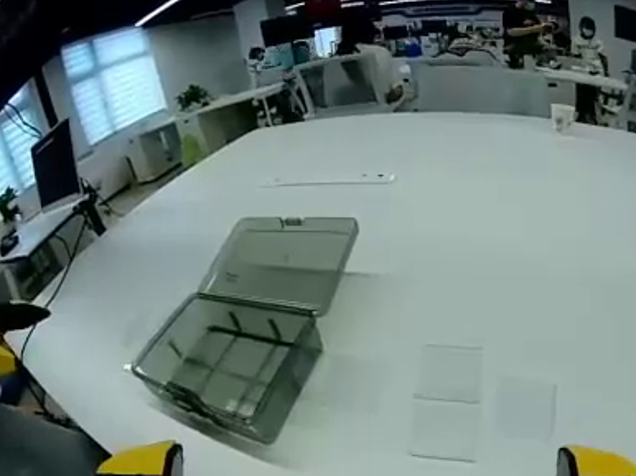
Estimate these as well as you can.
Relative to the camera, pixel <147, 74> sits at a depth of 432.2 centimetres.
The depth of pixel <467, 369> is 25.9 centimetres.
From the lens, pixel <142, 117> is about 438.2 centimetres away.
